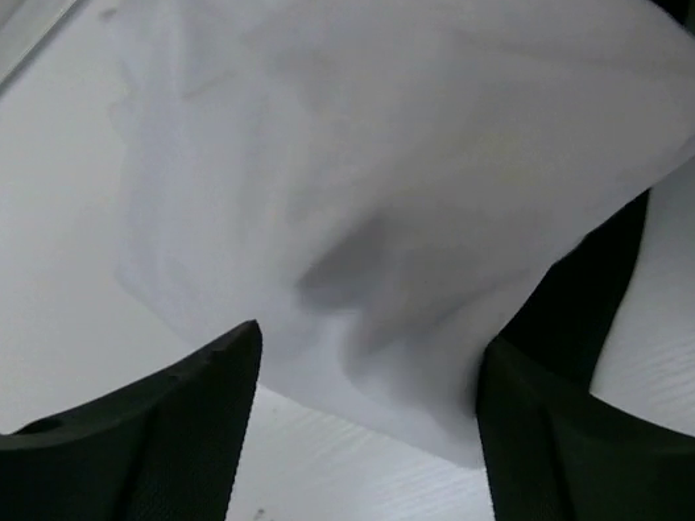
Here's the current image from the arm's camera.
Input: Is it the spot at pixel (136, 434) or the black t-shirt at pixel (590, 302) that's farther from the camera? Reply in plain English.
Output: It would be the black t-shirt at pixel (590, 302).
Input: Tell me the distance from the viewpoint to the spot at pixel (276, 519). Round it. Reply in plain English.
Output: Roughly 32 cm.
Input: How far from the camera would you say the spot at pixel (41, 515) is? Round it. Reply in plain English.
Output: 6 cm from the camera.
